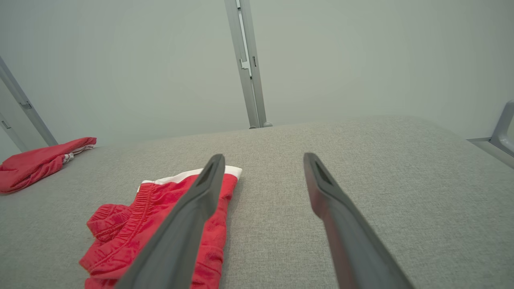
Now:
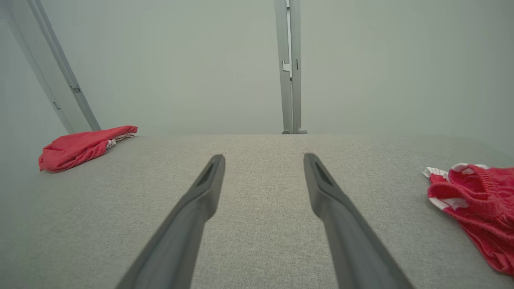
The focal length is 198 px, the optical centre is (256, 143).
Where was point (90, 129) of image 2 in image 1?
[45, 144]
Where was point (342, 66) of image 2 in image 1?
[296, 61]
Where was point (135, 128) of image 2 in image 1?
[93, 139]
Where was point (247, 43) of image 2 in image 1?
[204, 44]
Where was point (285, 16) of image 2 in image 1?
[237, 16]
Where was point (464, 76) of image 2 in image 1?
[405, 61]
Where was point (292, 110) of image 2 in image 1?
[256, 106]
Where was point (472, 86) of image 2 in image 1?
[412, 70]
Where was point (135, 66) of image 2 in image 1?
[89, 75]
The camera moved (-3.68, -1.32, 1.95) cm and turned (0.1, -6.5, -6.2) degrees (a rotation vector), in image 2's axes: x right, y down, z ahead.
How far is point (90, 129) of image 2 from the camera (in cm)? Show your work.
In image 1: (45, 144)
Lens distortion: too large to triangulate
Estimated depth ≈ 102.9 cm
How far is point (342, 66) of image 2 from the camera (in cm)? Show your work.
In image 1: (296, 61)
Lens distortion: small
Corrected for the turn = (296, 61) rotated by (-0.1, 6.5, 6.2) degrees = (329, 65)
Shift in x = 329 − 342 = -13 px
Pixels from centre = 329 − 256 = 73 px
Depth = (focal length × move right − pixels from centre × move ahead) ÷ shift = (198 × (-3.68) − 73 × 1.95) ÷ (-13) = (-728.64 − 142.35) ÷ (-13) = -870.99 ÷ (-13) = 67.0 cm
